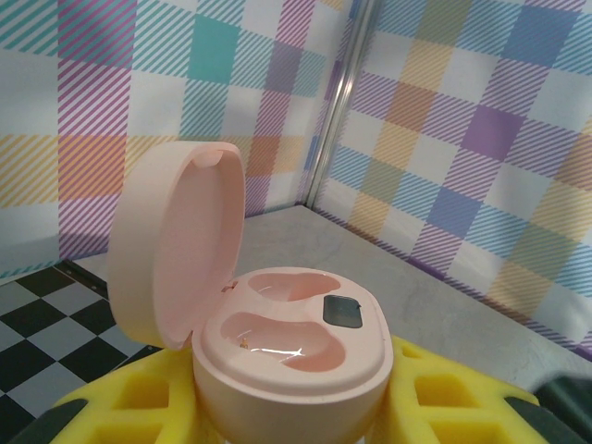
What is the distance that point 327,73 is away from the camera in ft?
2.665

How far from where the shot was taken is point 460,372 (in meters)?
0.068

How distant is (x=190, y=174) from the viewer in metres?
0.077

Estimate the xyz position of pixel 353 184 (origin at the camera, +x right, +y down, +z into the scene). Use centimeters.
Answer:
(15.7, -9.6, 90.4)

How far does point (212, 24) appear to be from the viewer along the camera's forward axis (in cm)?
53.1

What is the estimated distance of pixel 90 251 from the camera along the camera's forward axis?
1.746 feet

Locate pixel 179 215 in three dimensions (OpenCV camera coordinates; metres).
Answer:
(-0.023, -0.001, 0.076)

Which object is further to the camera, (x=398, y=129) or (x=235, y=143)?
(x=398, y=129)

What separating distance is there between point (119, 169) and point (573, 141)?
29.77 inches

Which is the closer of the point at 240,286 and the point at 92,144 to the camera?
the point at 240,286

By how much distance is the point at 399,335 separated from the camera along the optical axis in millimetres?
534

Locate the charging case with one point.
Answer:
(287, 356)

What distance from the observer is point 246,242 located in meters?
0.661

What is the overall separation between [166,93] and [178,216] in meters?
0.508

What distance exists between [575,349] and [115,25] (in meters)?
0.924

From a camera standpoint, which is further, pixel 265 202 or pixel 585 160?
pixel 265 202

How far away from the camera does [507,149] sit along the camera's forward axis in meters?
0.696

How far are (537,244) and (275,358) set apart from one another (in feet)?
2.589
